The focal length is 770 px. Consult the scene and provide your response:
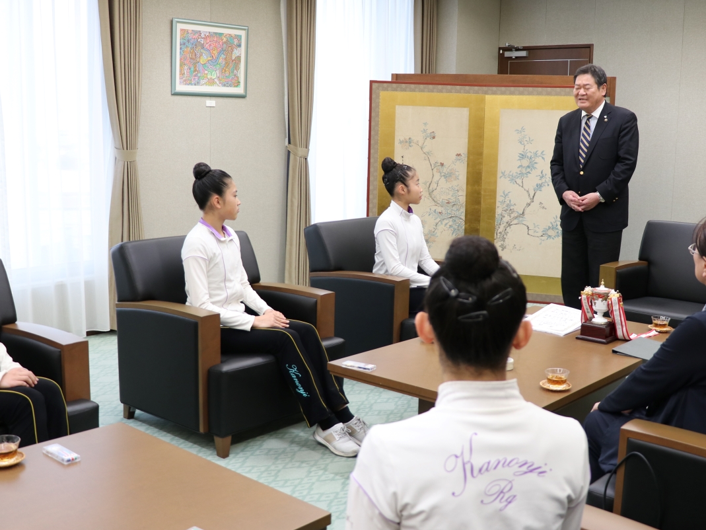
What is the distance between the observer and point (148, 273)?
144 inches

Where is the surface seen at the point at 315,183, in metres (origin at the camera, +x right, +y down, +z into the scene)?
(-0.32, -0.70, 6.62)

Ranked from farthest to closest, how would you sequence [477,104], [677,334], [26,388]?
1. [477,104]
2. [26,388]
3. [677,334]

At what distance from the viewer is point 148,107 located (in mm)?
5448

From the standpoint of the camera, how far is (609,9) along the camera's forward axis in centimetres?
701

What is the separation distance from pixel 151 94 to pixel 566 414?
366 cm

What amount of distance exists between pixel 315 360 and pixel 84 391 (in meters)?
1.02

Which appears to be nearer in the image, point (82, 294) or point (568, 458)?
point (568, 458)

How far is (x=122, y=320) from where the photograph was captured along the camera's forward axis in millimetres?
3666

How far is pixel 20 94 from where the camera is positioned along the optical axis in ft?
15.7

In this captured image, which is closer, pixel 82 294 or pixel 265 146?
pixel 82 294

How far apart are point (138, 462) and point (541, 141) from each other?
452 cm

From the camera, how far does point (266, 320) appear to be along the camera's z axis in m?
3.58

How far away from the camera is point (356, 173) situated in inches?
273

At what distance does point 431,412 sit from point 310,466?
2240mm

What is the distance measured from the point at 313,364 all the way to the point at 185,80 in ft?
9.52

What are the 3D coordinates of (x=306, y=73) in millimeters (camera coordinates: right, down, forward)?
(-371, -1545, 6258)

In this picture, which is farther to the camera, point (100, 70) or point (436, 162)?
point (436, 162)

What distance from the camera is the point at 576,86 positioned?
4.73m

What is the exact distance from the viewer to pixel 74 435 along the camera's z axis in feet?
7.71

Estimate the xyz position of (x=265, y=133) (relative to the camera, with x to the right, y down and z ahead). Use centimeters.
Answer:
(-69, -105, 619)

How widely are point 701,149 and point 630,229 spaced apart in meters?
0.93

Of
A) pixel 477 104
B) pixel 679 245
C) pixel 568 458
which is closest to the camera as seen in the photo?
pixel 568 458
